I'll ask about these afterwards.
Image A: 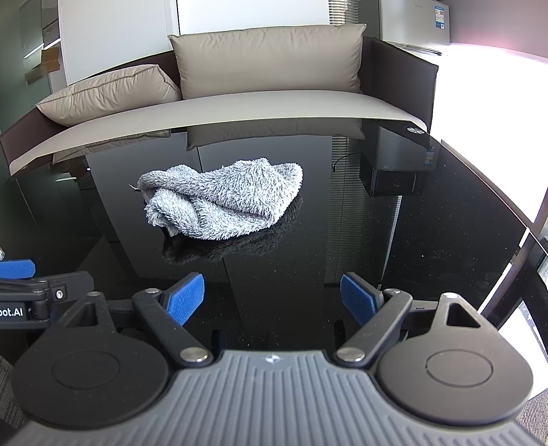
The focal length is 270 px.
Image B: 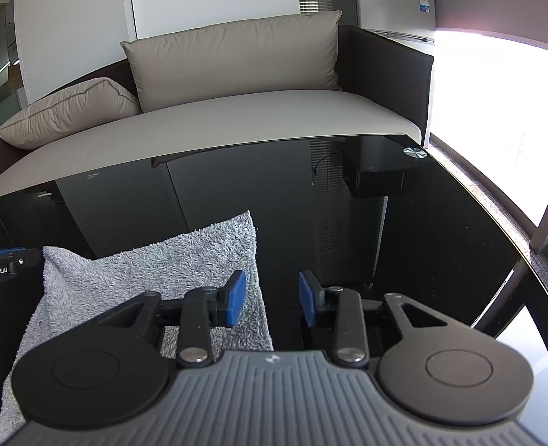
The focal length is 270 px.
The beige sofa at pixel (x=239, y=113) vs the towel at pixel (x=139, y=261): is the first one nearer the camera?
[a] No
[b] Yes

[a] No

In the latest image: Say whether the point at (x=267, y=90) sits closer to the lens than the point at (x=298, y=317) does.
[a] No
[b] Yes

[a] No

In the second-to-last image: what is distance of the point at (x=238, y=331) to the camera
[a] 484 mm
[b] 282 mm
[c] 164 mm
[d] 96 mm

[c] 164 mm

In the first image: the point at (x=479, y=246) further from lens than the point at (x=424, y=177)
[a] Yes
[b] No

[b] No

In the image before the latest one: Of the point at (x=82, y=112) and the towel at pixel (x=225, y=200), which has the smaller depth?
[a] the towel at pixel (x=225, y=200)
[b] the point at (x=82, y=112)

[a] the towel at pixel (x=225, y=200)

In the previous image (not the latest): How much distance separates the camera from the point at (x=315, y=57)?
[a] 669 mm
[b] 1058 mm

[b] 1058 mm

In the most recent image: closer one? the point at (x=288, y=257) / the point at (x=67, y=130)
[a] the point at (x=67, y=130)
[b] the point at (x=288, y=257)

[b] the point at (x=288, y=257)

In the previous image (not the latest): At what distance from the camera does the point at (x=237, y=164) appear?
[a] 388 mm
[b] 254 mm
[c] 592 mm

[b] 254 mm

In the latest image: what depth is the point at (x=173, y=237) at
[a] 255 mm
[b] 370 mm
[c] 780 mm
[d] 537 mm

[a] 255 mm

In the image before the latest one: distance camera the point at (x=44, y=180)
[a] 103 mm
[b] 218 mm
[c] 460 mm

[c] 460 mm

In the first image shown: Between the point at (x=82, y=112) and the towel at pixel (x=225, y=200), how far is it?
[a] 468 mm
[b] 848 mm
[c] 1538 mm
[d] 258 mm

[c] 1538 mm

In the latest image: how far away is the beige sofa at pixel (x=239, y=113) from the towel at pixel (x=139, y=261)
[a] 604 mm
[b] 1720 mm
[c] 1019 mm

[a] 604 mm

